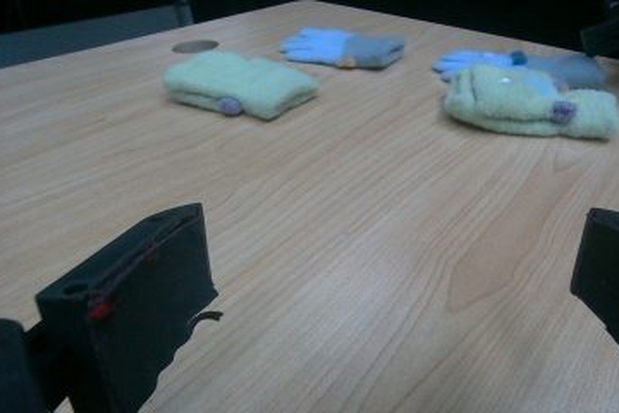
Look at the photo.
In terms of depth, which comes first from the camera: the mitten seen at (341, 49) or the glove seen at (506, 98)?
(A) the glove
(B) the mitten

A

